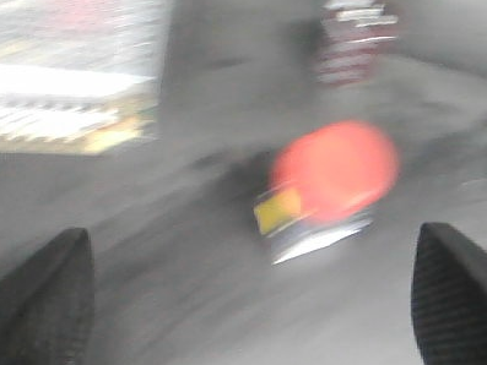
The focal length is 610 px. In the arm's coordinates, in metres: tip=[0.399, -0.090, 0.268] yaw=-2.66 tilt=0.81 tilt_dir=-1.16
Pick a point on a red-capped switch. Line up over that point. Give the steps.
Red-capped switch: pixel (335, 170)
Going straight down, the gripper lands at: (219, 338)
Offset right in the picture: about 0.042 m
Offset up in the picture: about 0.059 m
Picture right, in the arm's axes = (cos(yaw), sin(yaw)) = (cos(-2.66), sin(-2.66)) = (-0.886, -0.463)
Picture up, in the arm's axes = (-sin(yaw), cos(yaw)) = (0.463, -0.886)
Move = offset right * picture right + offset up * picture up = 0.042 * (-0.886, -0.463) + 0.059 * (0.463, -0.886) = (-0.010, -0.072) m
Goal = tip + move = (0.399, -0.090) + (-0.010, -0.072) = (0.389, -0.162) m
Length of the move = sqrt((-0.010)^2 + (-0.072)^2) = 0.073 m
Lined up before the move (within 0.02 m)? 0.073 >= 0.02, so no
